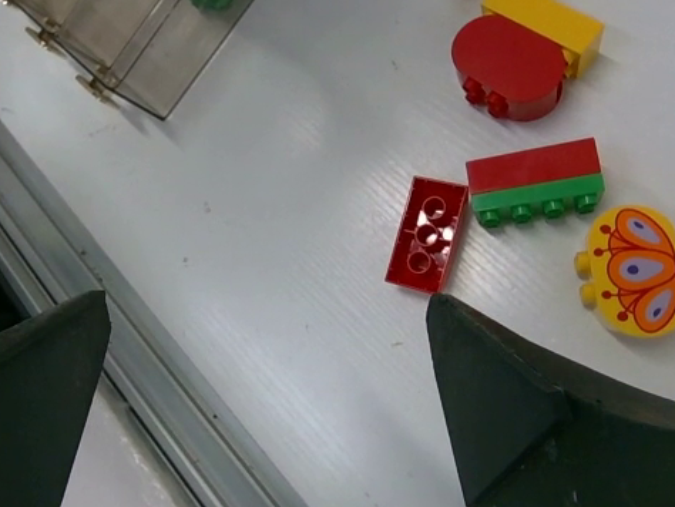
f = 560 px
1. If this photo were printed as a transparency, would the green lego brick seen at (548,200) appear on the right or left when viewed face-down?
left
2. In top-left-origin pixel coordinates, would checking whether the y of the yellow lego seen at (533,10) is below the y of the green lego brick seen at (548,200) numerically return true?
yes
